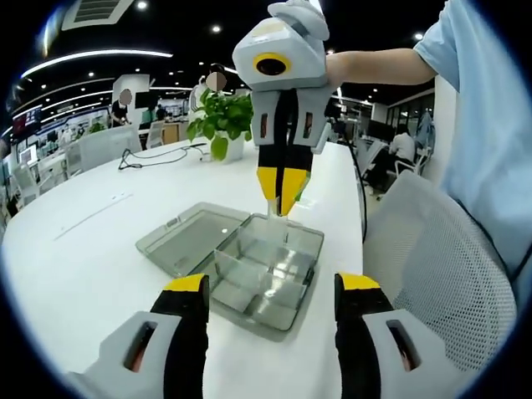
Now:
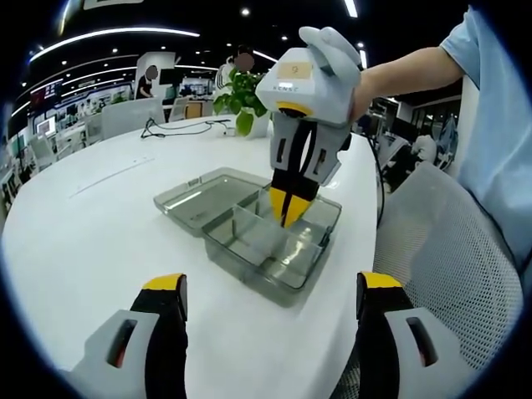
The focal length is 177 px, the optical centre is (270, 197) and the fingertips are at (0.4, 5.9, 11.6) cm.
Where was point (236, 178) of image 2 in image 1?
[214, 213]
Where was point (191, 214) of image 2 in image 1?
[174, 259]
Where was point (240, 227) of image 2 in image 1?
[223, 268]
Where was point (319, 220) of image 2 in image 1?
[303, 250]
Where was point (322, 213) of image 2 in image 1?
[305, 243]
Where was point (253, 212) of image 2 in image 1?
[234, 251]
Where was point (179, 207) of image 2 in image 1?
[161, 249]
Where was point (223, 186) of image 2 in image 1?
[203, 223]
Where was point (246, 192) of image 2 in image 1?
[225, 231]
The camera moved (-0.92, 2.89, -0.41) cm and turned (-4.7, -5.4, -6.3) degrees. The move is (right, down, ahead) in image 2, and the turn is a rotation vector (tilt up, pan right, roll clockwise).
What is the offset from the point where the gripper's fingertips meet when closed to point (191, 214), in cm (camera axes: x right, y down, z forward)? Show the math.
Same point in image 1: (174, 259)
Lens distortion: too large to triangulate
Estimated depth: about 21.5 cm
Right of the camera: about -10.4 cm
Down from the camera: about 2.2 cm
Offset = (right, down, depth) - fingertips = (-10.4, 2.2, 21.5) - (0.4, 5.9, 11.6) = (-10.8, -3.7, 9.9) cm
If I closed now, would that point be between the fingertips? no
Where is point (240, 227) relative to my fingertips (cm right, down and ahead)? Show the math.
Same point in image 1: (223, 268)
Lens distortion: too large to triangulate
Estimated depth: about 22.2 cm
Right of the camera = (x - centre x) * depth / focal length = (240 - 270) * 22.2 / 177 = -3.8 cm
Down from the camera = (y - centre y) * depth / focal length = (227 - 197) * 22.2 / 177 = 3.8 cm
Offset = (right, down, depth) - fingertips = (-3.8, 3.8, 22.2) - (0.4, 5.9, 11.6) = (-4.2, -2.1, 10.6) cm
If I closed now, would that point be between the fingertips? no
